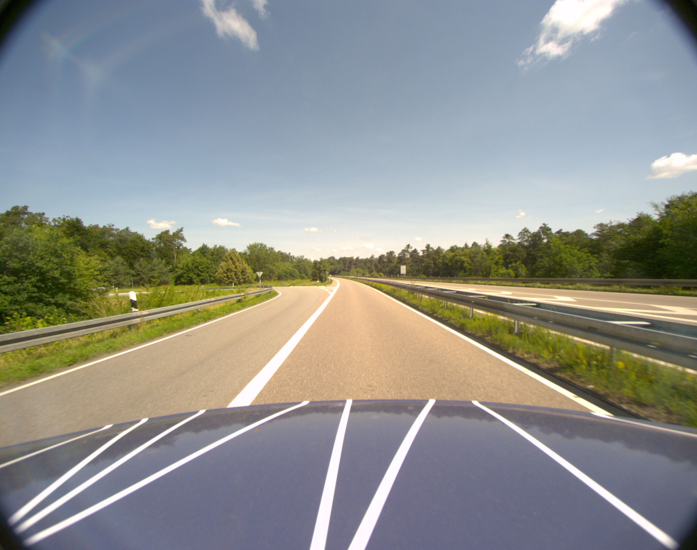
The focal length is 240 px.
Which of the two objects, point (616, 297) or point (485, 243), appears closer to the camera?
point (616, 297)

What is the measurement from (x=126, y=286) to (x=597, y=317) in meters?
87.2

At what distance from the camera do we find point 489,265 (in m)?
31.2

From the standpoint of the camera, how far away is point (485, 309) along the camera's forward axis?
586 centimetres

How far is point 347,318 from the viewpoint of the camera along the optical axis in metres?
9.47

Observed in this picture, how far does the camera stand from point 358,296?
18527 millimetres

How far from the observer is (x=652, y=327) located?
6.40 m

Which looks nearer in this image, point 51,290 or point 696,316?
point 696,316

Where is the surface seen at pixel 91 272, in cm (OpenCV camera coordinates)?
(-2156, -41, 2046)

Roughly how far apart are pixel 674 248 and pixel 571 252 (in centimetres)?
773

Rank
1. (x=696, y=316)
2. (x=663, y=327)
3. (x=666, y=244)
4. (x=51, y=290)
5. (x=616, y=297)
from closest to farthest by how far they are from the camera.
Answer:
(x=663, y=327), (x=696, y=316), (x=616, y=297), (x=666, y=244), (x=51, y=290)

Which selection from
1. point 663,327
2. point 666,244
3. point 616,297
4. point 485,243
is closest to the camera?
point 663,327

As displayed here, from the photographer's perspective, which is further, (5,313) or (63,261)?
(63,261)

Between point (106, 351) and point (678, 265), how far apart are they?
26.2 metres

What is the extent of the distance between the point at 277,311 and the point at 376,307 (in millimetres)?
4953

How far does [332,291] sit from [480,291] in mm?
13267

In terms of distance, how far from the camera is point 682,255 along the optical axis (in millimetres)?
14577

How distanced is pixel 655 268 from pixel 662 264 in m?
1.79

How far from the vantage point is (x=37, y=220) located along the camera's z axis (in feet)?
222

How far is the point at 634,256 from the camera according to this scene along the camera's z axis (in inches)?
640

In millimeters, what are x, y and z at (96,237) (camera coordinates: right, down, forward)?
(-80510, -12790, 77844)

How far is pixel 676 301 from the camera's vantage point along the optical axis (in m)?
10.2

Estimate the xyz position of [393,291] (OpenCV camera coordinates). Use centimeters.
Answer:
(323, 100, 1812)
